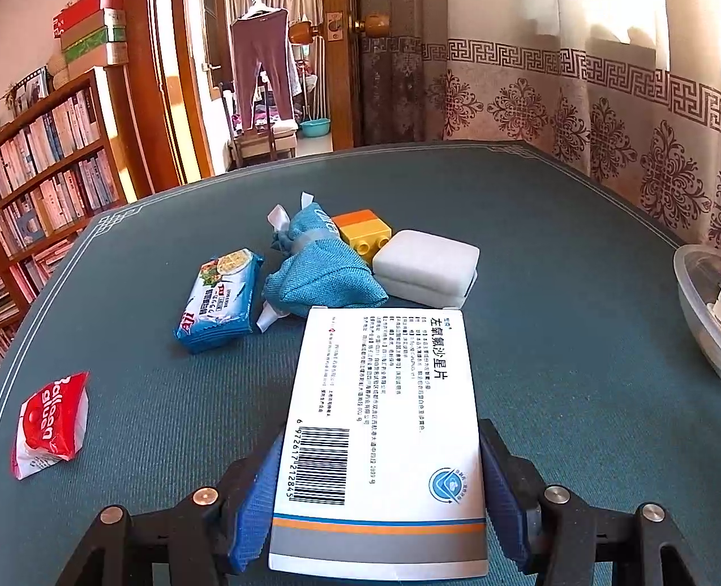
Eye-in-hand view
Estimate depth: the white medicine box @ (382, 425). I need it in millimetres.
105 millimetres.
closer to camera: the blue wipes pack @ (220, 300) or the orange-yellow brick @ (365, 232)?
The blue wipes pack.
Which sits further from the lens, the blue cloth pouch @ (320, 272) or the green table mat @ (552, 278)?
The green table mat.
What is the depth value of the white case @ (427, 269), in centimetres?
20.7 centimetres.
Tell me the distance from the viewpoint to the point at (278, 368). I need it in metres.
0.188 metres.
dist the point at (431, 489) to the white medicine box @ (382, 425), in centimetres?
2.6 centimetres.
